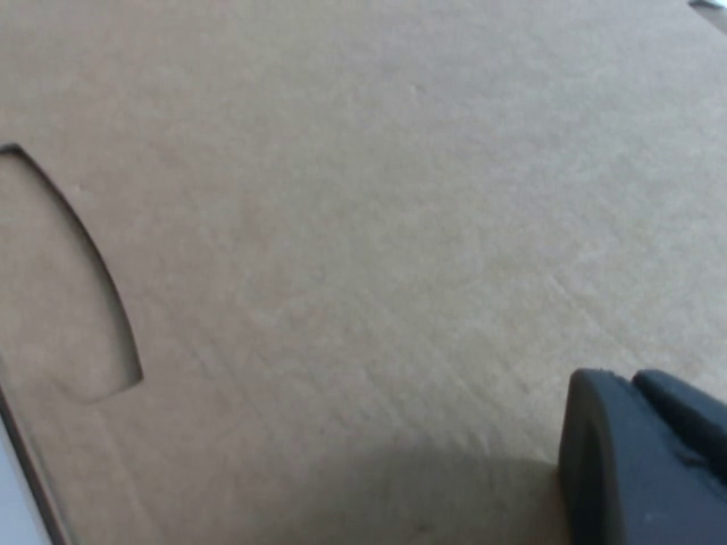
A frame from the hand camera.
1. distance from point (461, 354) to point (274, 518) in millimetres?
47 millimetres
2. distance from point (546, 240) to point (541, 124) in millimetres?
42 millimetres
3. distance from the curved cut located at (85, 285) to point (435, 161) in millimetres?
84 millimetres
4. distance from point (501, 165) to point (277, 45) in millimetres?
71 millimetres
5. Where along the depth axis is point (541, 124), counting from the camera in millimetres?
181 millimetres
